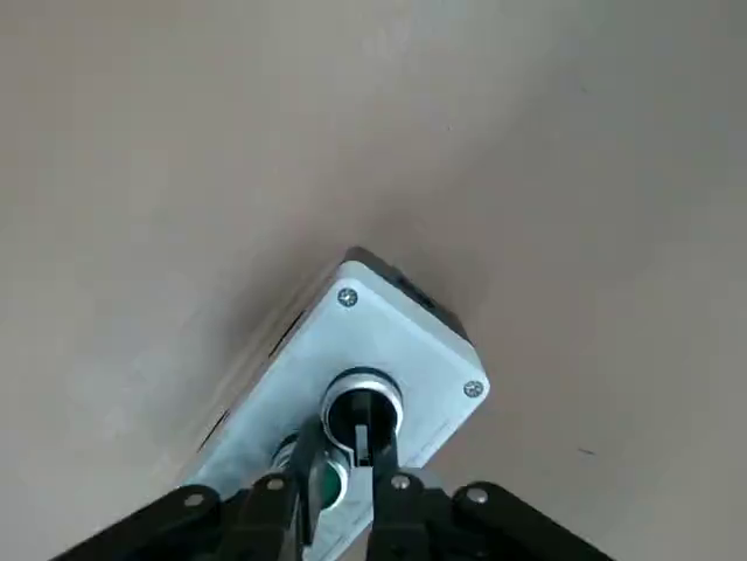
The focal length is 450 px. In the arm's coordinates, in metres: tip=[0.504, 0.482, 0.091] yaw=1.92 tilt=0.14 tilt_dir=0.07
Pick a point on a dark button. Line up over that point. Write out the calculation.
Dark button: pixel (362, 395)
Spot straight below the gripper: (350, 440)
Error right in the image ≈ 0.004 m
Error up in the image ≈ 0.014 m
Image right, in the arm's axes = (cos(yaw), sin(yaw)) = (cos(1.92), sin(1.92)) = (-0.342, 0.940)
Image up, in the arm's axes = (-sin(yaw), cos(yaw)) = (-0.940, -0.342)
Move = error right × image right + error up × image up = 0.004 × (-0.342, 0.940) + 0.014 × (-0.940, -0.342) = (-0.015, -0.001) m
Target = tip + move = (0.504, 0.482) + (-0.015, -0.001) = (0.489, 0.481) m
Length of the move = √((-0.015)² + (-0.001)²) = 0.015 m
Lined up before the move (within 0.02 m)? 0.015 < 0.02, so yes
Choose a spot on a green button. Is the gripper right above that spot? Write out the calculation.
Green button: pixel (332, 482)
Spot straight below the gripper: (350, 440)
Error right in the image ≈ -0.007 m
Error up in the image ≈ -0.016 m
Image right, in the arm's axes = (cos(yaw), sin(yaw)) = (cos(1.92), sin(1.92)) = (-0.342, 0.940)
Image up, in the arm's axes = (-sin(yaw), cos(yaw)) = (-0.940, -0.342)
Move = error right × image right + error up × image up = -0.007 × (-0.342, 0.940) + (-0.016) × (-0.940, -0.342) = (0.017, -0.001) m
Target = tip + move = (0.504, 0.482) + (0.017, -0.001) = (0.521, 0.481) m
Length of the move = √(0.017² + (-0.001)²) = 0.017 m
Lined up (within 0.02 m)? 0.017 < 0.02, so yes
